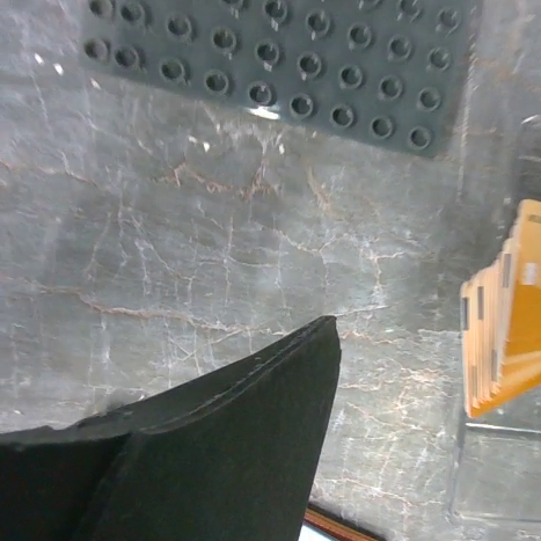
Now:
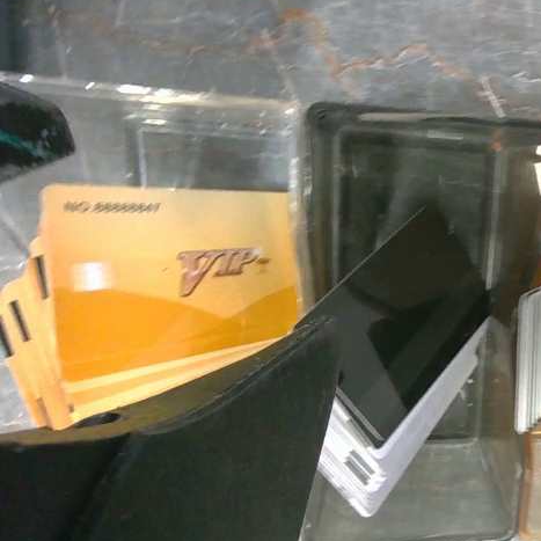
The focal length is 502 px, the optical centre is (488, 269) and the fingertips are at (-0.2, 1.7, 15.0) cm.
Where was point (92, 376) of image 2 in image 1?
[515, 353]
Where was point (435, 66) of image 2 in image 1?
out of view
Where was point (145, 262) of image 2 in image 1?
out of view
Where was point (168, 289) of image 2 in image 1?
out of view
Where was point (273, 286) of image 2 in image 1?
out of view
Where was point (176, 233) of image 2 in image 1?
out of view
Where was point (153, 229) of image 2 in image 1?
out of view
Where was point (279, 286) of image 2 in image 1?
out of view
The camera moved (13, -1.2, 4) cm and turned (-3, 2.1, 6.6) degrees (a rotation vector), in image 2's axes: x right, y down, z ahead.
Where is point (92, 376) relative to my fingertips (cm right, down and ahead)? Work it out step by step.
Same point in image 1: (515, 353)
Lens distortion: small
With the camera's turn undone = (515, 353) rotated by (3, -2.1, -6.6) degrees = (504, 324)
Shift in x = 504 - 92 = 412 px
Pixels from centre = 504 - 488 = 16 px
Depth = (focal length · move right - pixels from centre · move ahead) / shift = (502 · 13 - 16 · 4) / 412 = (6526 - 64) / 412 = 6462 / 412 = 15.7 cm
Right of the camera = (x - centre x) · depth / focal length = (92 - 488) · 15.7 / 502 = -12.4 cm
Down from the camera = (y - centre y) · depth / focal length = (376 - 269) · 15.7 / 502 = 3.3 cm
Offset = (right, down, depth) - fingertips = (-12.4, 3.3, 15.7) - (-0.2, 1.7, 15.0) = (-12.2, 1.6, 0.7) cm
Between the fingers? no
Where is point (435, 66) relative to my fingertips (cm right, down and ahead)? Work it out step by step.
Same point in image 1: out of view, so can't triangulate
Depth ≈ 21.2 cm
Right of the camera = (x - centre x) · depth / focal length = (435 - 488) · 21.2 / 502 = -2.2 cm
Down from the camera = (y - centre y) · depth / focal length = (66 - 269) · 21.2 / 502 = -8.6 cm
Offset = (right, down, depth) - fingertips = (-2.2, -8.6, 21.2) - (-0.2, 1.7, 15.0) = (-2.0, -10.3, 6.2) cm
Between the fingers? no
